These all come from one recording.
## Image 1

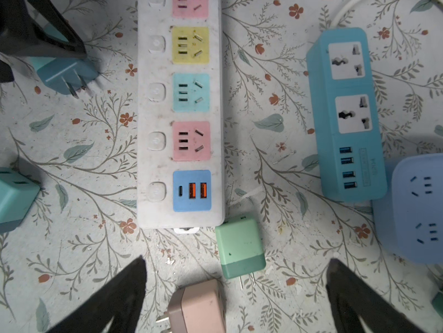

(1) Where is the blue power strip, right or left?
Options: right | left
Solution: right
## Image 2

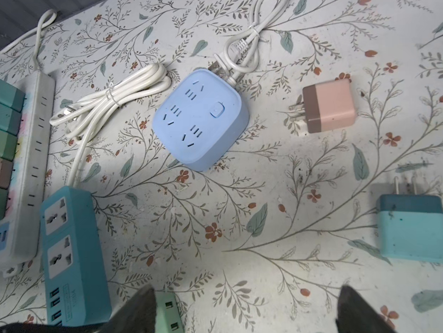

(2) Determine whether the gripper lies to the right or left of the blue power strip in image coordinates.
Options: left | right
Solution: right
